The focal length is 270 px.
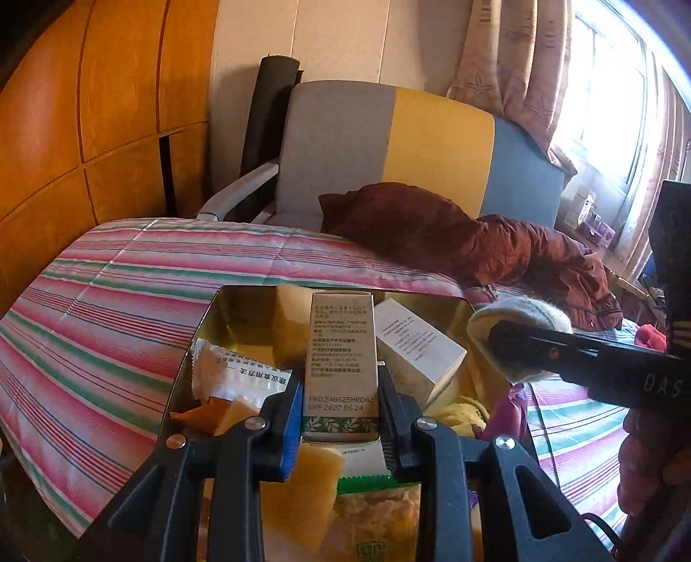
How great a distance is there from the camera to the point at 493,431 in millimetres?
125

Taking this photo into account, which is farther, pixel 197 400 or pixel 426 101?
pixel 426 101

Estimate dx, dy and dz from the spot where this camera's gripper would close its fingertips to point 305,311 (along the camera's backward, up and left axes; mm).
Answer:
(-68, 28, 25)

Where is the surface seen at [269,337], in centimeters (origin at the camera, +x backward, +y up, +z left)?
(-26.8, -3.6, 7.2)

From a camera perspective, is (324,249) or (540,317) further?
(324,249)

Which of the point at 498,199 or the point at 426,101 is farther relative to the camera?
the point at 498,199

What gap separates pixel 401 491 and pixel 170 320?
292mm

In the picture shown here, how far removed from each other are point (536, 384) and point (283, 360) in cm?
29.4

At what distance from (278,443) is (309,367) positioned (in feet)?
0.123

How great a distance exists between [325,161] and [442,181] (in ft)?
1.302

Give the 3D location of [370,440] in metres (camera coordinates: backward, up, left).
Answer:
(-0.089, -0.051, -0.011)

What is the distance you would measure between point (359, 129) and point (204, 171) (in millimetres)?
785

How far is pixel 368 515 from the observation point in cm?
10.8

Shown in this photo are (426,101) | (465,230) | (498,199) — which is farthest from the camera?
(498,199)

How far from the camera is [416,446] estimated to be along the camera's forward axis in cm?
7.1

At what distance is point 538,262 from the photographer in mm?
379

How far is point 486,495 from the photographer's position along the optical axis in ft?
0.172

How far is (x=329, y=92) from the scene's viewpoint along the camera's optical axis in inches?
27.56

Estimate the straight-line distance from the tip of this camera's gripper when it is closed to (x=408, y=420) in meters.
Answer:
0.057

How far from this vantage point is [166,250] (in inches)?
14.73

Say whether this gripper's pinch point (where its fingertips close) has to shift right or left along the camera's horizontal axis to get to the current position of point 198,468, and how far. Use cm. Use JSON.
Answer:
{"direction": "left", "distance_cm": 4.2}

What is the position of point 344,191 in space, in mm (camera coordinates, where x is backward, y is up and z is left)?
(-852, 376, -17)

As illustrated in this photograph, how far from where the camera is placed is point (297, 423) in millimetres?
88

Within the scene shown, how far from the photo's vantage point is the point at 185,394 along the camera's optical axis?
6.56 inches

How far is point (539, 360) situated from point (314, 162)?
0.900 meters

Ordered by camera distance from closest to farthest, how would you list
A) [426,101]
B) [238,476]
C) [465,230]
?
1. [238,476]
2. [465,230]
3. [426,101]

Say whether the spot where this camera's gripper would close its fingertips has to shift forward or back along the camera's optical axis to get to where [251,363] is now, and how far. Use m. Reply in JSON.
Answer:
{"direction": "forward", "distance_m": 0.042}
